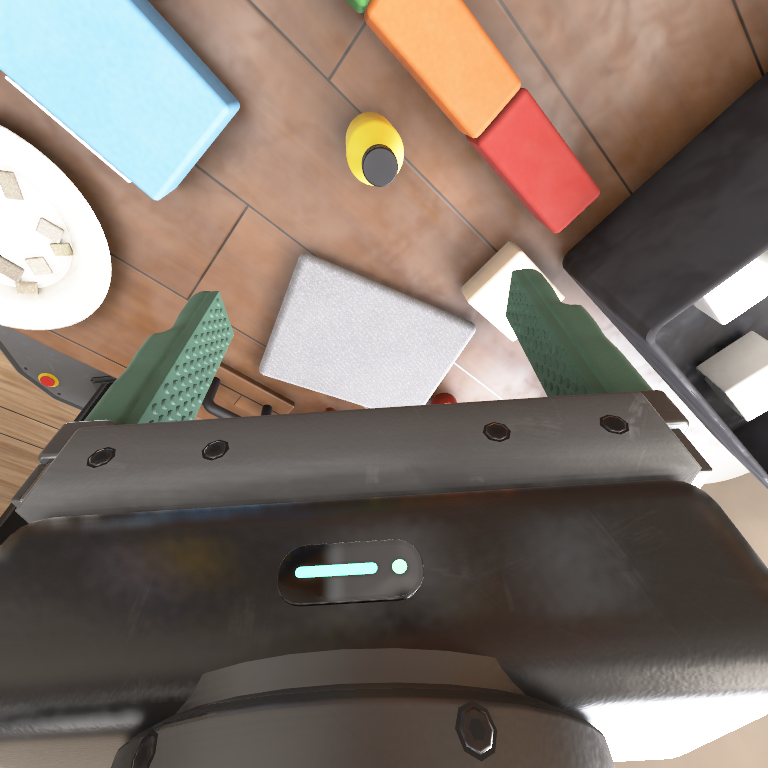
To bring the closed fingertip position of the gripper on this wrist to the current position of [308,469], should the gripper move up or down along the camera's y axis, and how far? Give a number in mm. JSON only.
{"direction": "down", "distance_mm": 46}

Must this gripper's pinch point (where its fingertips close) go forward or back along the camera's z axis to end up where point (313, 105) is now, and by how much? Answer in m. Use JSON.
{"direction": "forward", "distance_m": 0.221}

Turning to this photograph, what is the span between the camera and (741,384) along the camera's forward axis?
53.6 cm

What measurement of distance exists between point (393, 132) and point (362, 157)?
0.153 ft

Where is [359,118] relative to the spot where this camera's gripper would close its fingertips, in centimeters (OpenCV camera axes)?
(-1.5, -20.2, 19.9)

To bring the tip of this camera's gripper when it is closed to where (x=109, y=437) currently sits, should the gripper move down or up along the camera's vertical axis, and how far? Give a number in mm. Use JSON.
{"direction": "down", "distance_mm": 42}

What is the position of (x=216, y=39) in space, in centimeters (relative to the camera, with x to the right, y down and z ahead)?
(-14.3, -29.4, 34.8)

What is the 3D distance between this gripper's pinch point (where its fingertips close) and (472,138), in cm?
30.9

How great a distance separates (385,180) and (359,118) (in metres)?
0.108

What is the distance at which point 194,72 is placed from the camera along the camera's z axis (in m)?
0.320

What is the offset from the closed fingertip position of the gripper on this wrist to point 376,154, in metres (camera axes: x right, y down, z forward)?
(0.001, -0.130, 0.126)

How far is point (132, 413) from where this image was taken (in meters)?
0.103

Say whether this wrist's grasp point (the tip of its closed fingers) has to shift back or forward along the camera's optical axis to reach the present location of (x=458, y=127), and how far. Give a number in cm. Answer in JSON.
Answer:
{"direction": "forward", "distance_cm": 22.3}

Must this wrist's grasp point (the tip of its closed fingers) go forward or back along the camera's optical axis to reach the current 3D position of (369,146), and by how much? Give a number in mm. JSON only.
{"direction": "forward", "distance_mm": 148}

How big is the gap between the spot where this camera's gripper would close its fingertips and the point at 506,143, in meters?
0.298

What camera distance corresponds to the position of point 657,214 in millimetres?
407

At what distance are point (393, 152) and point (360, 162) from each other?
27 millimetres

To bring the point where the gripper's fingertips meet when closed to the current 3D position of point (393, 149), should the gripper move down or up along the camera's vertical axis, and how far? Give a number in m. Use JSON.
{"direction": "up", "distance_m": 0.150}

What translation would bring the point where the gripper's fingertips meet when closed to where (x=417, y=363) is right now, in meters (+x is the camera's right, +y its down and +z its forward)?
(0.052, 0.004, 0.389)

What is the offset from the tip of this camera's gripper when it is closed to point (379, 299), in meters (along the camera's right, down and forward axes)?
(0.001, -0.069, 0.327)
